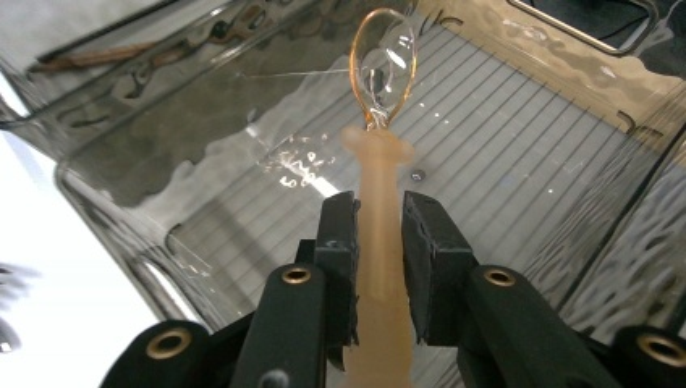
Between the point at (555, 88) and the spoon at pixel (381, 201), the one that comes first in depth is the spoon at pixel (381, 201).
The point at (503, 156) is at a depth of two hundred nine millimetres.
The range from the camera to the point at (175, 202) is one hundred eighty-nine millimetres.
The estimated depth of the point at (526, 99) from the camera is two hundred twenty-eight millimetres.
Of the point at (238, 259) and the point at (91, 96), the one in front from the camera's view is the point at (91, 96).
By my estimate, the point at (139, 76) is one hundred fifty millimetres from the camera.
Measured in 3D, the distance from the point at (139, 76) to the spoon at pixel (381, 201) is one hundred twenty-three millimetres.
The direct distance between the point at (555, 88) and the point at (175, 202) works out to two hundred forty-seven millimetres.
